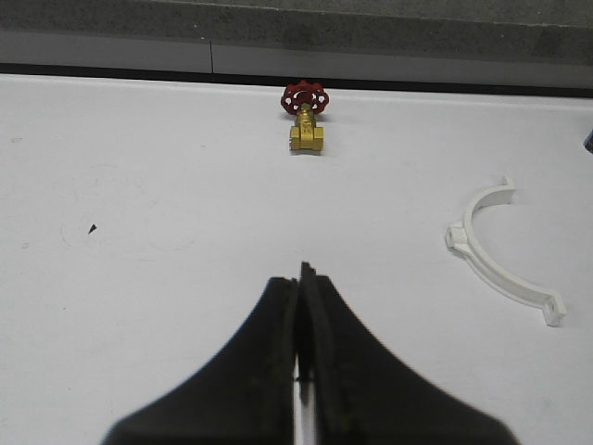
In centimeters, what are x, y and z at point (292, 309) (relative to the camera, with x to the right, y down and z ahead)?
(-0.1, 2.5, 10.6)

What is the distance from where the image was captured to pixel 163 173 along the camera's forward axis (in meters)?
0.439

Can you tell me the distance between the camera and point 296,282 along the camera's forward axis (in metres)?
0.124

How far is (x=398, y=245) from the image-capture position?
402 mm

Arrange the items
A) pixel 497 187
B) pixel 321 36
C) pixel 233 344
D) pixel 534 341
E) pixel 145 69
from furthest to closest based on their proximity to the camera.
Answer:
pixel 145 69 > pixel 321 36 > pixel 497 187 > pixel 534 341 > pixel 233 344

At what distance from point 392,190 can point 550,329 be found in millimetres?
177

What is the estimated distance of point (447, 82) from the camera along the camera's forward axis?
0.572m

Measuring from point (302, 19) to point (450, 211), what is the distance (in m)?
0.254

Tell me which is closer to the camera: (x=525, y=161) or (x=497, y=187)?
(x=497, y=187)

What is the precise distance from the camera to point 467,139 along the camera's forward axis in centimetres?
51.2

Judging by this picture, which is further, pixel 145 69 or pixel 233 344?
pixel 145 69

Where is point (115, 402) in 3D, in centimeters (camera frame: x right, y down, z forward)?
(-11.8, 13.0, 29.6)

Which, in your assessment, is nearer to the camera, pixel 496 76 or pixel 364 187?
pixel 364 187

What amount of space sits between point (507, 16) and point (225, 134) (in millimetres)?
336

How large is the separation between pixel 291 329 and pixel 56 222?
359mm

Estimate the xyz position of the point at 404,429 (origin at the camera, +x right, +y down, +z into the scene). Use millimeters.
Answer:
(14, 29, 59)

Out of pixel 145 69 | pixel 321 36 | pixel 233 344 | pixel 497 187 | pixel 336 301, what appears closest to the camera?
pixel 233 344

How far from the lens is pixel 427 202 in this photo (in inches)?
17.38

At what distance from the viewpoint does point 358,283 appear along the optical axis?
1.222ft

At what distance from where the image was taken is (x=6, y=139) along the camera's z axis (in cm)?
45.3

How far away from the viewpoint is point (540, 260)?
403 millimetres

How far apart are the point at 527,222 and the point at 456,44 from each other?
219 millimetres
